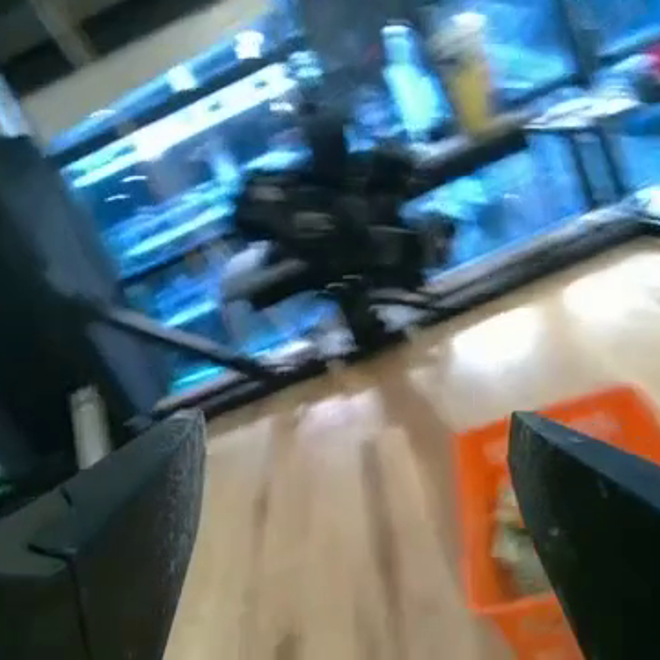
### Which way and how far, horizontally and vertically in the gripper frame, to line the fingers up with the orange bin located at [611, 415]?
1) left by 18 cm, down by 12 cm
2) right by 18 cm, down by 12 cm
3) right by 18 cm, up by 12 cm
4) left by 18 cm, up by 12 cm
2)

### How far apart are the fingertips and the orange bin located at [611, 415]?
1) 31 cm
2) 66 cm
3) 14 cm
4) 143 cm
1)

